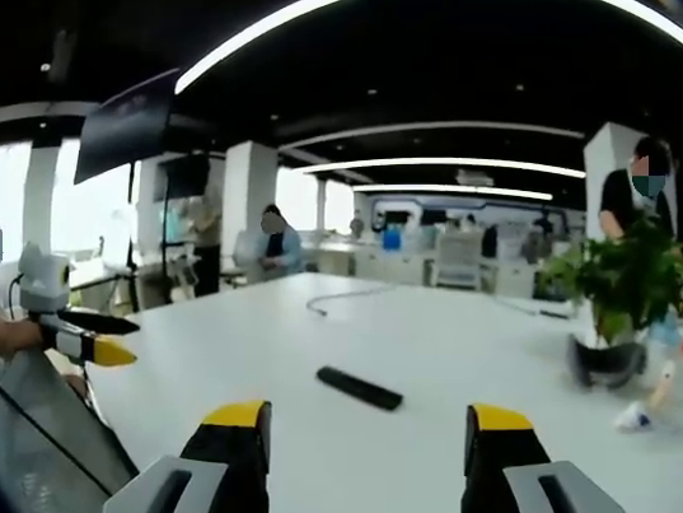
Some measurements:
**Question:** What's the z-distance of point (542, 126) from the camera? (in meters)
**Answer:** Approximately 2.39 metres.

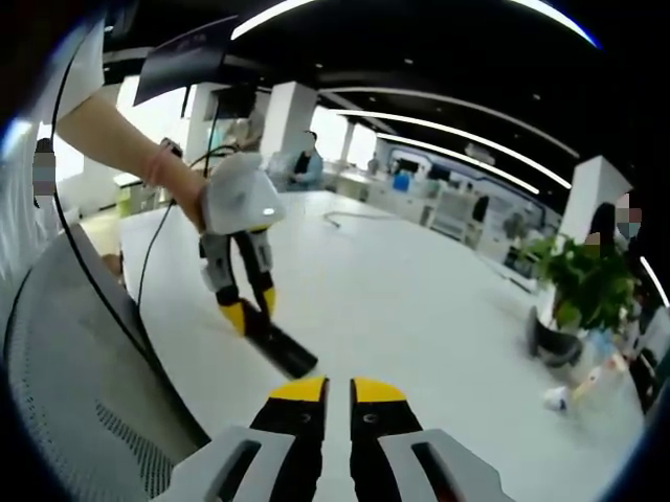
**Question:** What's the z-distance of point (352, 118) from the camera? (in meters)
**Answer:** Approximately 4.41 metres.

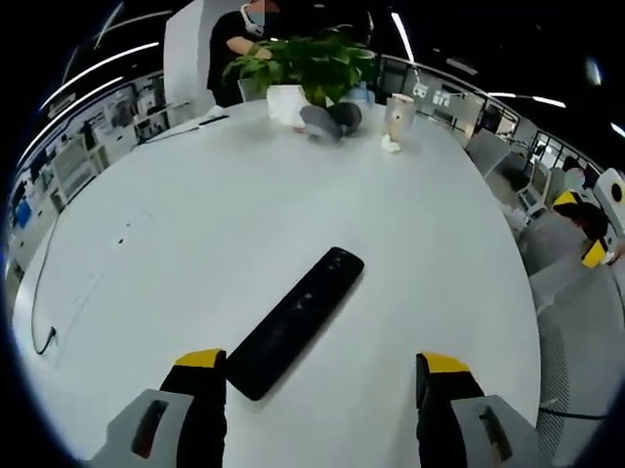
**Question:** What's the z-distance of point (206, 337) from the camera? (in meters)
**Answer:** Approximately 0.14 metres.

